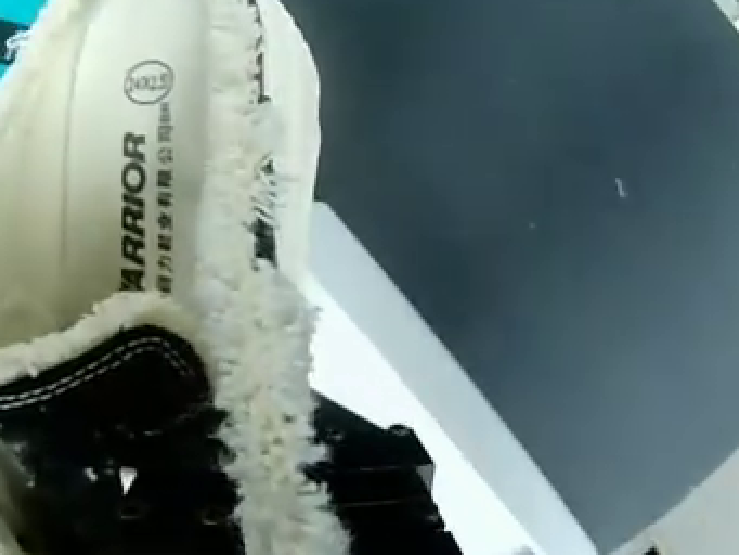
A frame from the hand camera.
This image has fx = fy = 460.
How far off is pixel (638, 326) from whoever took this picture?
29.8 centimeters
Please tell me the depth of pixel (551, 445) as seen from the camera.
31.5 centimeters
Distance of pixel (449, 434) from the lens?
32.7 centimeters
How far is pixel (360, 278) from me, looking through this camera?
32.8 centimeters
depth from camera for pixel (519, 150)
30.3 centimeters
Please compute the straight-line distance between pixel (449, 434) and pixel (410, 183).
18.6 centimeters
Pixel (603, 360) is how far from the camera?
30.5 centimeters
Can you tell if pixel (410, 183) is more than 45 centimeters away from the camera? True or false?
False
